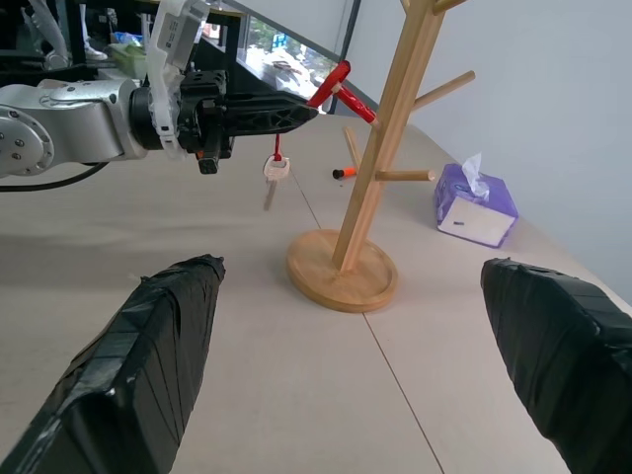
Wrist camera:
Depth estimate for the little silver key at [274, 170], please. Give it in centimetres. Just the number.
41.1
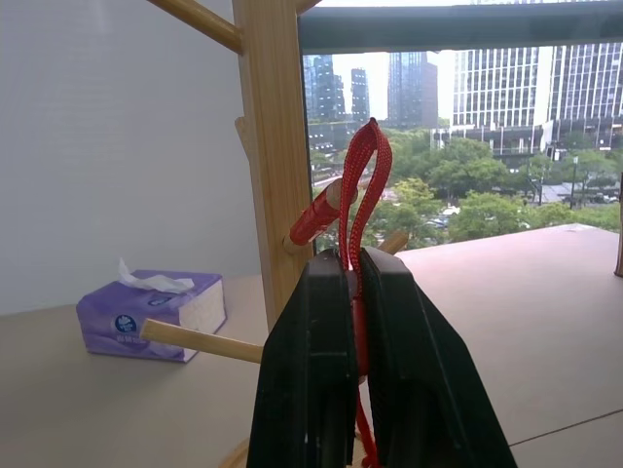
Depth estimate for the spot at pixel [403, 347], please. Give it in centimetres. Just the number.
6.3
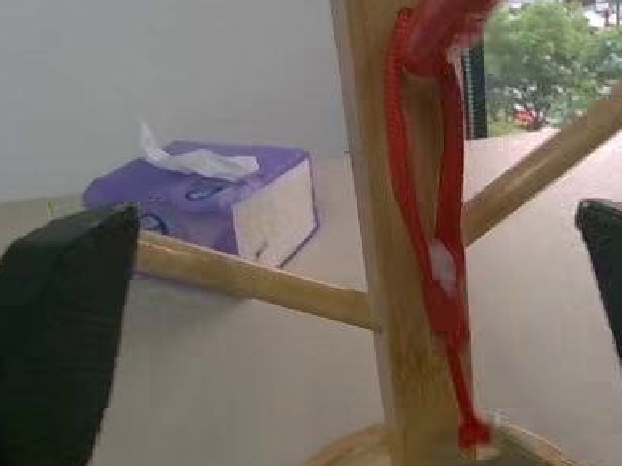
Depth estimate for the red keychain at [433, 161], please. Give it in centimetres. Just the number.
13.1
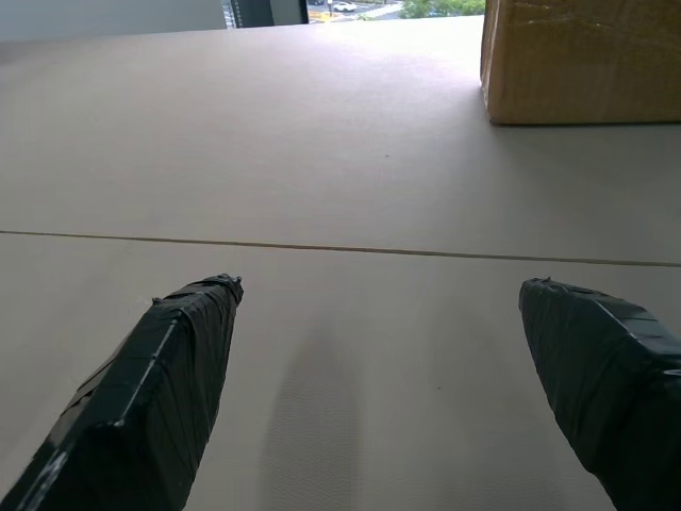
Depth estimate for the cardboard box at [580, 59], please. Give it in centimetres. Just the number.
22.4
